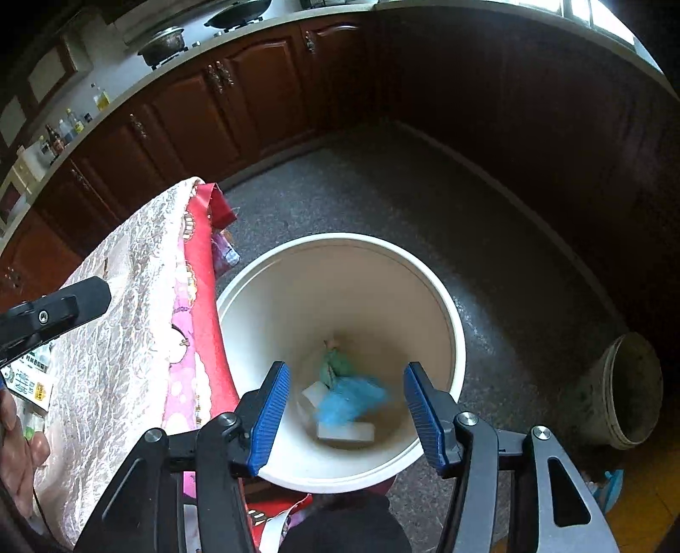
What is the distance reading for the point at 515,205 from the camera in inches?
33.17

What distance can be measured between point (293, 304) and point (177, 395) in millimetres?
242

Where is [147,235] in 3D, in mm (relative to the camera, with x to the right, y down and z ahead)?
(-245, -85, 256)

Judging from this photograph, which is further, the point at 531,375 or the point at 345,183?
the point at 345,183

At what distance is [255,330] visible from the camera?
0.328 metres

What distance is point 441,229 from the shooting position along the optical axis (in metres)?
0.864

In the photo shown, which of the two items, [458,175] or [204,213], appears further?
[458,175]

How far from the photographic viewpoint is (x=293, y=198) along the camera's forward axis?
3.572ft

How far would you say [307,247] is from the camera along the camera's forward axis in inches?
12.64

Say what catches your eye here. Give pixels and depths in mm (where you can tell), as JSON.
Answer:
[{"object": "blurred blue packet", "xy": [348, 399]}, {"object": "white bucket", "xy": [454, 335], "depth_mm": 237}, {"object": "printed packet", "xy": [27, 379]}, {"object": "pot", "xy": [163, 40]}, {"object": "green scrap", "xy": [333, 366], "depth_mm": 445}]

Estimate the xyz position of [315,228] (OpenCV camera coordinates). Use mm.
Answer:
(-101, -283, 970)

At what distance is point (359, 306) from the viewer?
0.398 meters

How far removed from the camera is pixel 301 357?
1.449ft

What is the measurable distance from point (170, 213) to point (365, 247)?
0.247m

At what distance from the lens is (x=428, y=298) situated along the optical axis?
275mm

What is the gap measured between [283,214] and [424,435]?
1.088 metres

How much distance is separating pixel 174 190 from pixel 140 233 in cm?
8.7

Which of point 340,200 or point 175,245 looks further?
point 340,200
